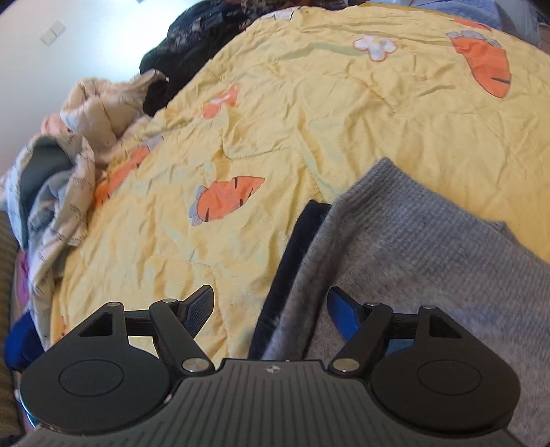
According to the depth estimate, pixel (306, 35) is 34.1 cm from the camera.
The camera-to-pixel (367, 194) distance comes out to 19.1 cm.
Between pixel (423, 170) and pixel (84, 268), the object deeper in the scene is pixel (84, 268).
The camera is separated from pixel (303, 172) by 24.3 cm.
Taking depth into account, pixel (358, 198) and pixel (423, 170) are 7.3 cm apart.
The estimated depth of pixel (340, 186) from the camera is 22.0 cm.
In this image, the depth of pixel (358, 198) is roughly 19.1 cm.
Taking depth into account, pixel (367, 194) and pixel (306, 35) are 33.9 cm apart.
